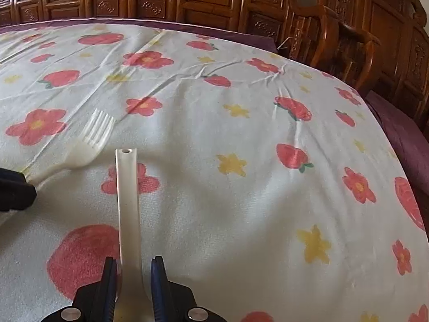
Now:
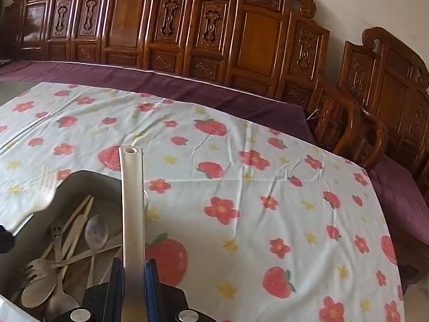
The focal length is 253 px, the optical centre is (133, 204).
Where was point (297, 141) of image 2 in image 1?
[242, 46]
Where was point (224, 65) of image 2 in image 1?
[173, 0]
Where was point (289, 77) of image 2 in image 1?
[253, 5]
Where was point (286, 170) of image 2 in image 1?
[204, 69]
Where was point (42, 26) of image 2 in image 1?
out of view
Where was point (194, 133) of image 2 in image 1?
[68, 47]
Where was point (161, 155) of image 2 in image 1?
[4, 77]
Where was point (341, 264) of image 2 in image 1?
[312, 225]
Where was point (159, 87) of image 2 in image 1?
hidden
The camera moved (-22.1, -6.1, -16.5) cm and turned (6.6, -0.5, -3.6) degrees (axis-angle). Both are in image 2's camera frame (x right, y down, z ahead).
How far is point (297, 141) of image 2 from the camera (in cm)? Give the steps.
In image 1: (242, 46)
Lens distortion: too large to triangulate
Depth ~ 54.9 cm
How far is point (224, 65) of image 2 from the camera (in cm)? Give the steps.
In image 1: (173, 0)
Lens distortion: too large to triangulate
Depth ~ 105.0 cm
